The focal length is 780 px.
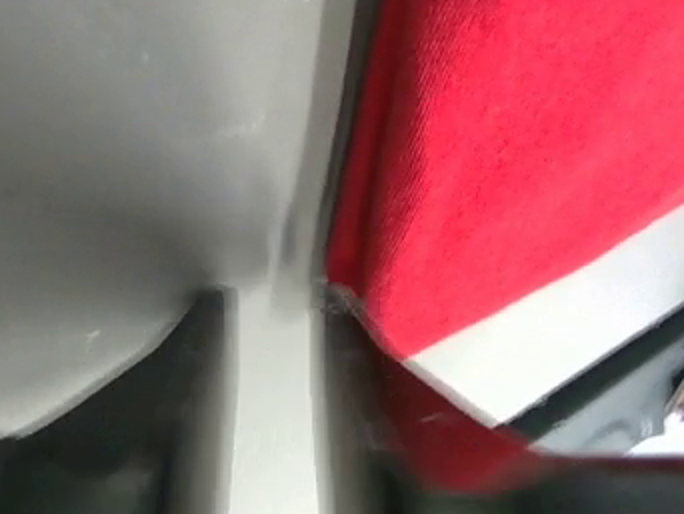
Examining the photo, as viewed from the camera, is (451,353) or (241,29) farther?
(451,353)

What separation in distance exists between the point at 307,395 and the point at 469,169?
76 millimetres

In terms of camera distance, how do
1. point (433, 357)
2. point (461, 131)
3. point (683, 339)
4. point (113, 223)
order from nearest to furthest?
point (113, 223)
point (461, 131)
point (433, 357)
point (683, 339)

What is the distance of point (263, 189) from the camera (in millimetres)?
142

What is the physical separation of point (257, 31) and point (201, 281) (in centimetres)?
5.1

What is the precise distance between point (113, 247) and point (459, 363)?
0.16 m

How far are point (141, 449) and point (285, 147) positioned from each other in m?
0.08

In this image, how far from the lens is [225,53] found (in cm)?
11.7

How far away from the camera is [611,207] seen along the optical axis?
0.766 feet

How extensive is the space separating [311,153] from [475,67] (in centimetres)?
3.3

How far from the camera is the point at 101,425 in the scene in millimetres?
81

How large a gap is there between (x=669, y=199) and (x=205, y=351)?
201mm

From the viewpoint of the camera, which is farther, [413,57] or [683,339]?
[683,339]

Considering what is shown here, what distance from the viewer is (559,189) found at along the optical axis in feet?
0.65

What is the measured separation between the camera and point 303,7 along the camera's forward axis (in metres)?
0.12

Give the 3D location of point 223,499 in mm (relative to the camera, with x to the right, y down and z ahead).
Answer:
(-32, 64, 209)

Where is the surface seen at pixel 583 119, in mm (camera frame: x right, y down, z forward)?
(54, -32, 182)

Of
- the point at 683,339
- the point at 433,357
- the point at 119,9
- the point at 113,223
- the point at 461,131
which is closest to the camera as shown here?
the point at 119,9

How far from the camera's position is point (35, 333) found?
127mm

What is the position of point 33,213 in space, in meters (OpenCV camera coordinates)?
(-0.046, -0.006, 0.111)

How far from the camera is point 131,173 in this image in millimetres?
119

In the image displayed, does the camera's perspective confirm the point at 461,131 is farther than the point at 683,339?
No

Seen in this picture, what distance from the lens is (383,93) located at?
5.36 inches
